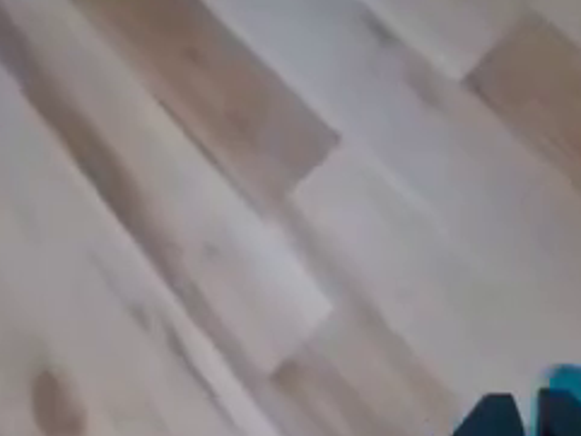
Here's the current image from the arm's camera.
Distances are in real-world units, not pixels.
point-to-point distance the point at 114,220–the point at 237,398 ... 101 mm.
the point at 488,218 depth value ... 262 mm.
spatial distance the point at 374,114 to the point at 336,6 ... 56 mm.
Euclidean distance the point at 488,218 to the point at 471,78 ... 56 mm.
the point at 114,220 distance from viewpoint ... 346 mm.
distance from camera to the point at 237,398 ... 286 mm.
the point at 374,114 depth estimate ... 301 mm.
